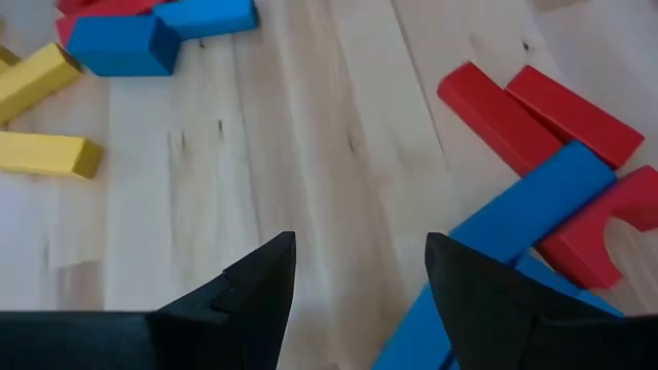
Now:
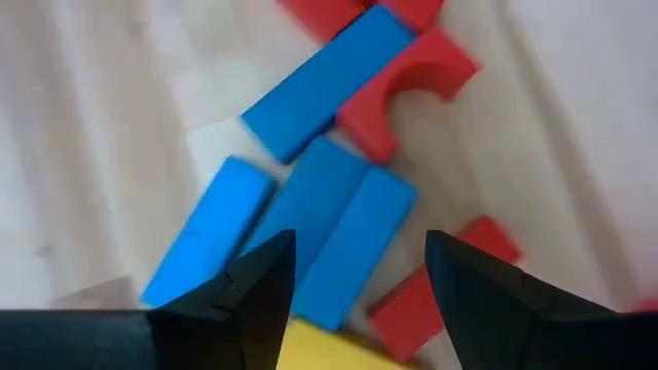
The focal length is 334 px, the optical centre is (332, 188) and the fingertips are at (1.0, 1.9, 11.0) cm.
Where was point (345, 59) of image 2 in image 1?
[550, 189]
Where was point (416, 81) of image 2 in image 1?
[620, 212]
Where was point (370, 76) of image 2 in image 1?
[576, 206]
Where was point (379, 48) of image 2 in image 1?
[583, 181]
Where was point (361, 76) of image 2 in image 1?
[566, 205]
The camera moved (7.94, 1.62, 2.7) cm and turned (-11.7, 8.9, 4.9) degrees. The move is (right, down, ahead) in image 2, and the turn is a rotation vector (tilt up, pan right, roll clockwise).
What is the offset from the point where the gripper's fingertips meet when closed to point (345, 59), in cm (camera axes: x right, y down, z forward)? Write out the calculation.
In image 1: (550, 189)
Lens distortion: small
Corrected for the turn = (550, 189) rotated by (11.7, -8.9, -4.9) degrees = (483, 107)
Shift in x = 483 − 345 = 138 px
Pixels from centre = 483 − 332 = 151 px
Depth = (focal length × move right − pixels from centre × move ahead) ÷ shift = (334 × 7.94 − 151 × 2.7) ÷ 138 = (2651.96 − 407.7) ÷ 138 = 2244.26 ÷ 138 = 16.3 cm
Right of the camera = (x − centre x) × depth ÷ focal length = (345 − 332) × 16.3 ÷ 334 = 0.6 cm
Down from the camera = (y − centre y) × depth ÷ focal length = (59 − 188) × 16.3 ÷ 334 = -6.3 cm
From the fingertips = (right, down, depth) − fingertips = (0.6, -6.3, 16.3) − (1.0, 1.9, 11.0) = (-0.4, -8.2, 5.3) cm
If I closed now, would that point be between the fingertips? no
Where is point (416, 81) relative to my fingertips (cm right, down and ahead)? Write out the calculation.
In image 1: (620, 212)
Lens distortion: small
Corrected for the turn = (620, 212) rotated by (11.7, -8.9, -4.9) degrees = (541, 124)
Shift in x = 541 − 416 = 125 px
Pixels from centre = 541 − 332 = 209 px
Depth = (focal length × move right − pixels from centre × move ahead) ÷ shift = (334 × 7.94 − 209 × 2.7) ÷ 125 = (2651.96 − 564.3) ÷ 125 = 2087.66 ÷ 125 = 16.7 cm
Right of the camera = (x − centre x) × depth ÷ focal length = (416 − 332) × 16.7 ÷ 334 = 4.2 cm
Down from the camera = (y − centre y) × depth ÷ focal length = (81 − 188) × 16.7 ÷ 334 = -5.3 cm
From the fingertips = (right, down, depth) − fingertips = (4.2, -5.3, 16.7) − (1.0, 1.9, 11.0) = (3.2, -7.2, 5.7) cm
If I closed now, would that point be between the fingertips? no
